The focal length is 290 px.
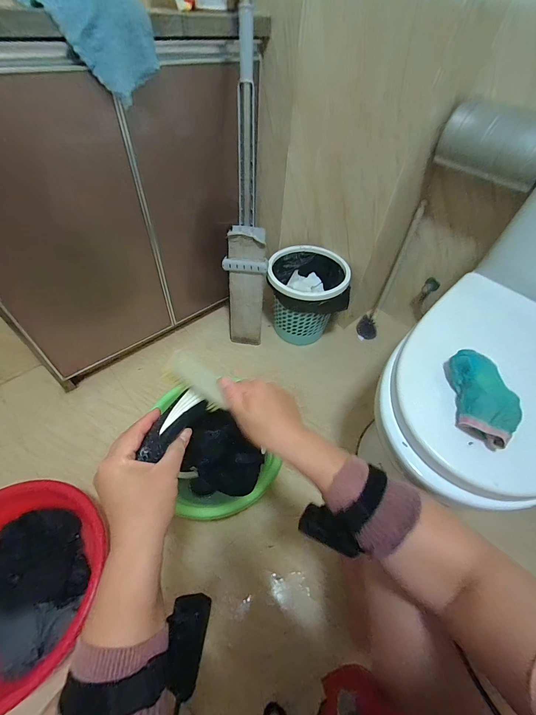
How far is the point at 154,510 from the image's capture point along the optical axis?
0.275 metres

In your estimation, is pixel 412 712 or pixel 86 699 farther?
pixel 412 712

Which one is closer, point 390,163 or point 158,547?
point 158,547

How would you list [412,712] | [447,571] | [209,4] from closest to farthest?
[447,571], [412,712], [209,4]

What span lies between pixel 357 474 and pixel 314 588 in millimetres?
536

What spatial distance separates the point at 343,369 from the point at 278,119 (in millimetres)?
769

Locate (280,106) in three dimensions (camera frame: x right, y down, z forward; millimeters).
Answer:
(32, -641, 755)

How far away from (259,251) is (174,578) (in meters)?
0.863

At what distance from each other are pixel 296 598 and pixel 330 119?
1.188 meters

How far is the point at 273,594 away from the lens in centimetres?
66.4

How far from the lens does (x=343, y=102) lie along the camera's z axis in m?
0.749

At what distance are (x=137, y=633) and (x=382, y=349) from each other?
1011mm

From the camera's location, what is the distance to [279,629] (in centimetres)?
62.7

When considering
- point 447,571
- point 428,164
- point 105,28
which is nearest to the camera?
point 447,571

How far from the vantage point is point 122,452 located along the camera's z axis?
29.2 cm

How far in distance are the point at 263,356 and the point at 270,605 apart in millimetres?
701

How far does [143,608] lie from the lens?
24.3cm

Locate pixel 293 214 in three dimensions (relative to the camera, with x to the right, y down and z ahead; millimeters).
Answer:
(83, -472, 971)

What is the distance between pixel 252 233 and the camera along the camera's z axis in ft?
2.839

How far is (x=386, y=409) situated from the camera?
528 millimetres

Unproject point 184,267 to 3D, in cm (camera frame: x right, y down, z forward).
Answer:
(-31.7, -33.8, 111.4)

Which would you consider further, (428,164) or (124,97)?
(428,164)

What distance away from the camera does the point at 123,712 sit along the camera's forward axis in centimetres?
21.3
